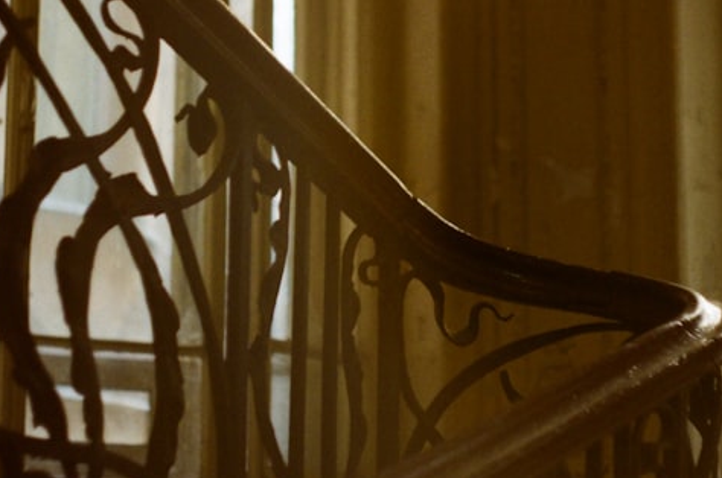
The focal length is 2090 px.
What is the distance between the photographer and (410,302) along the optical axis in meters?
4.45

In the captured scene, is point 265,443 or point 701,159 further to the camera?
point 701,159

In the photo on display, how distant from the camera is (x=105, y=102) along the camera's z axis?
14.0 ft

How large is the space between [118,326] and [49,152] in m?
1.96

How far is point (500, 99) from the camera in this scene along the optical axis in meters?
4.40

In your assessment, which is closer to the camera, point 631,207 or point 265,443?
point 265,443

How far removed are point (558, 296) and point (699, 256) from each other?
1.70 m

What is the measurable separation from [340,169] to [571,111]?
192cm

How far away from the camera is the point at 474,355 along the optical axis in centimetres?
432

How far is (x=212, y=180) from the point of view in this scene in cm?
239

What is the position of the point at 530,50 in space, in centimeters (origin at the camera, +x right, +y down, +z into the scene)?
(36, -40, 440)

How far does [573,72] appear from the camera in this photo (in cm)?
437

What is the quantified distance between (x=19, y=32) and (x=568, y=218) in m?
2.23

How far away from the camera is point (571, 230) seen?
4.29 meters

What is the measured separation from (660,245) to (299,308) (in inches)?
70.5

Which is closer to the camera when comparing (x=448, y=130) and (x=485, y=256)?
(x=485, y=256)

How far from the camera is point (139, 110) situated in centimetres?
231

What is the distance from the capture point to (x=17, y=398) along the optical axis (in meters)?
4.06

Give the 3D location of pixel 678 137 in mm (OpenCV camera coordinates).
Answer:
(658, -210, 4302)

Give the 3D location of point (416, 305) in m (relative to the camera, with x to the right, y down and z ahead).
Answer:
(0.12, 0.14, 4.42)

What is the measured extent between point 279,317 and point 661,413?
203cm
